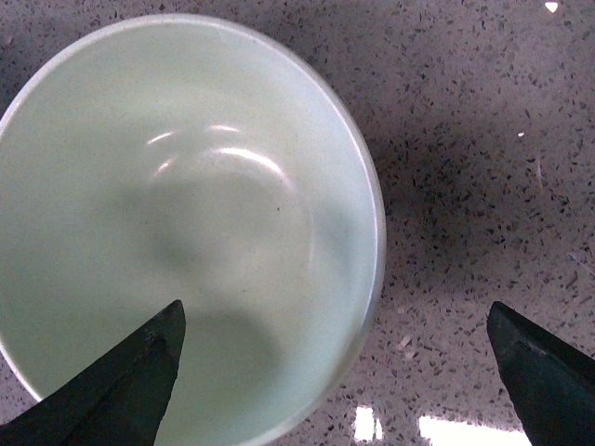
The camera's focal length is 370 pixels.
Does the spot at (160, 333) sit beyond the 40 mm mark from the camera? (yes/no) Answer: yes
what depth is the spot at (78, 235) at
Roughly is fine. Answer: Relative to the camera, the spot at (78, 235) sits at a depth of 147 mm.
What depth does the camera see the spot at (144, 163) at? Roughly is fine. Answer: The distance from the camera to the spot at (144, 163) comes out to 158 mm.
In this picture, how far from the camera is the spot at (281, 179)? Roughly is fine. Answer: The depth at the spot at (281, 179) is 159 mm.
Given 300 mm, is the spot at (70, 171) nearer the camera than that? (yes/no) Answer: yes
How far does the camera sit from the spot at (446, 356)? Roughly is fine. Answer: Looking through the camera, the spot at (446, 356) is about 150 mm away.
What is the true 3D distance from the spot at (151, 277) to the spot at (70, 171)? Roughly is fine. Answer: The estimated distance from the spot at (70, 171) to the spot at (151, 277) is 57 mm.
